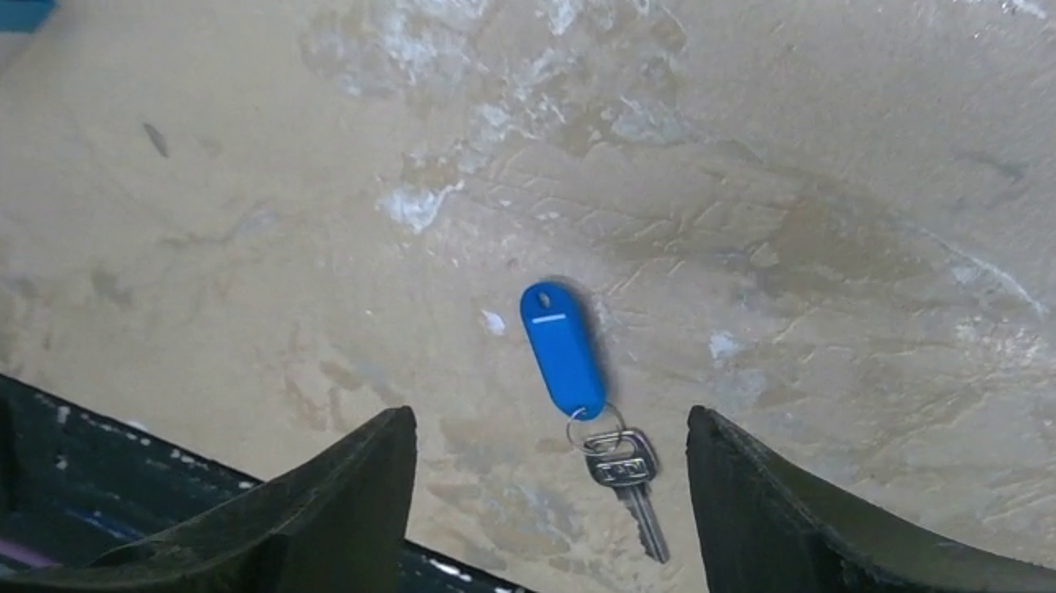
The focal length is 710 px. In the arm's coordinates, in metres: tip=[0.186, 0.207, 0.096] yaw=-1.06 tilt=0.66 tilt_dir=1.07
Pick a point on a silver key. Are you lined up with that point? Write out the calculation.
Silver key: at (620, 458)
Going straight down, the gripper lands at: (652, 352)
Offset right in the picture ≈ -0.009 m
Offset up in the picture ≈ -0.039 m
Picture right, in the arm's axes = (cos(yaw), sin(yaw)) = (cos(-1.06), sin(-1.06)) = (0.489, -0.872)
Picture up, in the arm's axes = (-sin(yaw), cos(yaw)) = (0.872, 0.489)
Move = offset right × picture right + offset up × picture up = -0.009 × (0.489, -0.872) + (-0.039) × (0.872, 0.489) = (-0.038, -0.011) m
Target = tip + move = (0.186, 0.207) + (-0.038, -0.011) = (0.148, 0.196) m
Length of the move = √((-0.038)² + (-0.011)²) = 0.040 m
Lined up (within 0.02 m)? 0.040 ≥ 0.02, so no
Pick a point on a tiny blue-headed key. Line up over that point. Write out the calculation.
Tiny blue-headed key: at (553, 312)
Going straight down, the gripper lands at: (652, 352)
Offset right in the picture ≈ -0.030 m
Offset up in the picture ≈ 0.012 m
Picture right, in the arm's axes = (cos(yaw), sin(yaw)) = (cos(-1.06), sin(-1.06)) = (0.489, -0.872)
Picture up, in the arm's axes = (-sin(yaw), cos(yaw)) = (0.872, 0.489)
Move = offset right × picture right + offset up × picture up = -0.030 × (0.489, -0.872) + 0.012 × (0.872, 0.489) = (-0.004, 0.032) m
Target = tip + move = (0.186, 0.207) + (-0.004, 0.032) = (0.182, 0.239) m
Length of the move = √((-0.004)² + 0.032²) = 0.032 m
Lined up before moving (within 0.02 m)? 0.032 ≥ 0.02, so no
